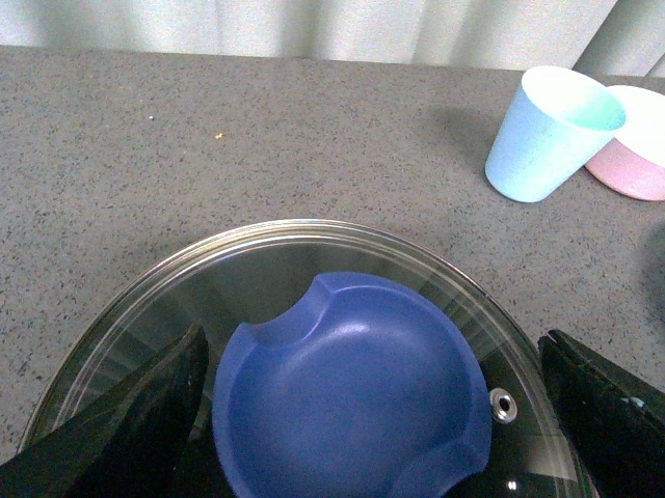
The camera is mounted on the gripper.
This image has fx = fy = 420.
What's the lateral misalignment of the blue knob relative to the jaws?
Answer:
0.2in left
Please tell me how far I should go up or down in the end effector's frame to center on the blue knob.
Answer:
0.1in down
